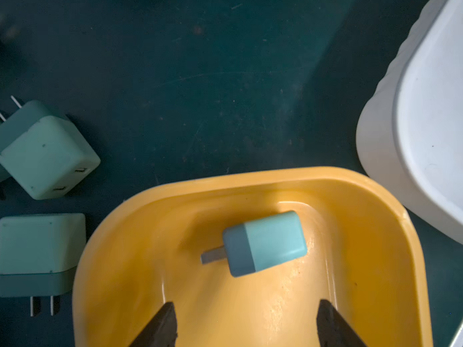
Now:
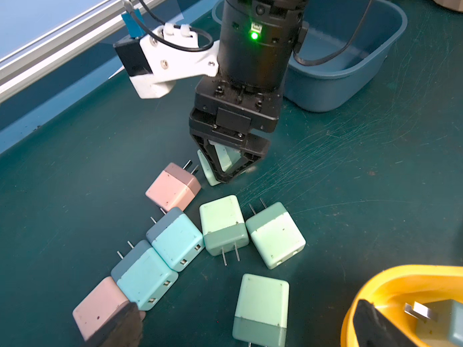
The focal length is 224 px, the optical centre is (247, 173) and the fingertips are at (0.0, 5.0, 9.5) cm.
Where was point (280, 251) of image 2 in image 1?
[45, 178]
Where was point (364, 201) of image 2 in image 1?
[185, 79]
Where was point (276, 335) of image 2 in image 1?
[53, 282]
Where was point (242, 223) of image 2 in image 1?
out of view
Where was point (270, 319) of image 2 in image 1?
[42, 267]
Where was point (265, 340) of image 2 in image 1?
[41, 290]
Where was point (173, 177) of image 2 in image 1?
out of view
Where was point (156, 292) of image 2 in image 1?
out of view
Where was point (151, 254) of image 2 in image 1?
out of view
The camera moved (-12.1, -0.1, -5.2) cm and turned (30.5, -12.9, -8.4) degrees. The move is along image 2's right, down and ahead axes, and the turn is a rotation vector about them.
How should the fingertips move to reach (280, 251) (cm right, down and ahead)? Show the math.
Match in image 1: (45, 178)
Lens distortion: small
Corrected for the turn = (45, 178) rotated by (-30.5, 12.9, 8.4) degrees = (98, 272)
Shift in x = 98 - 280 = -182 px
Pixels from centre = 98 - 247 = -149 px
Depth = (focal length · move right - pixels from centre · move ahead) / shift = (224 · (-12.1) - (-149) · (-5.2)) / (-182) = (-2710.4 - 774.8) / (-182) = -3485.2 / (-182) = 19.1 cm
Right of the camera ≈ 2.9 cm
Down from the camera ≈ 6.2 cm
Offset = (right, down, depth) - fingertips = (2.9, 6.2, 19.1) - (0.0, 5.0, 9.5) = (2.9, 1.2, 9.6) cm
Between the fingers? no
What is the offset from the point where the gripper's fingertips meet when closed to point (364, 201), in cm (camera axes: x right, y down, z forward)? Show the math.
Match in image 1: (185, 79)
Lens distortion: small
Corrected for the turn = (185, 79) rotated by (-30.5, 12.9, 8.4) degrees = (245, 201)
Shift in x = 245 - 364 = -119 px
Pixels from centre = 245 - 247 = -2 px
Depth = (focal length · move right - pixels from centre · move ahead) / shift = (224 · (-12.1) - (-2) · (-5.2)) / (-119) = (-2710.4 - 10.4) / (-119) = -2720.8 / (-119) = 22.9 cm
Right of the camera ≈ 12.0 cm
Down from the camera ≈ 2.7 cm
Offset = (right, down, depth) - fingertips = (12.0, 2.7, 22.9) - (0.0, 5.0, 9.5) = (12.0, -2.3, 13.4) cm
Between the fingers? no
